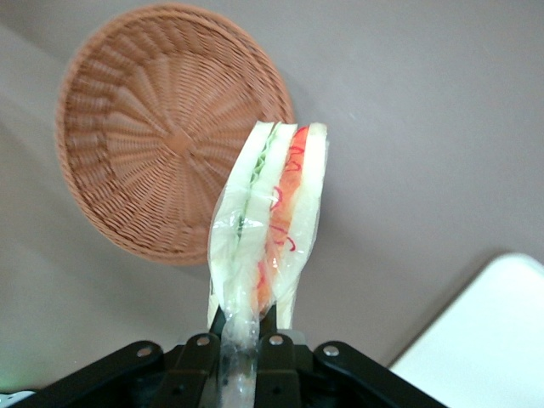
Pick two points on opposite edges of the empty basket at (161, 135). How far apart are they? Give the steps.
Actual span ≈ 28.7 cm
Edges: (98, 228), (227, 20)
Apparent span = √((227 − 98)² + (228 − 20)²) = 245 px
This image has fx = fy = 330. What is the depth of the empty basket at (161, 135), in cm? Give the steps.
Depth = focal length × actual span / apparent span = 330 × 28.7 / 245 = 38.7 cm
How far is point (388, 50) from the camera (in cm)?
37.4
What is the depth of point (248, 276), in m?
0.144
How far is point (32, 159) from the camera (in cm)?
47.0
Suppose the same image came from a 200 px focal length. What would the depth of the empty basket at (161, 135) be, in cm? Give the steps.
Depth = focal length × actual span / apparent span = 200 × 28.7 / 245 = 23.4 cm
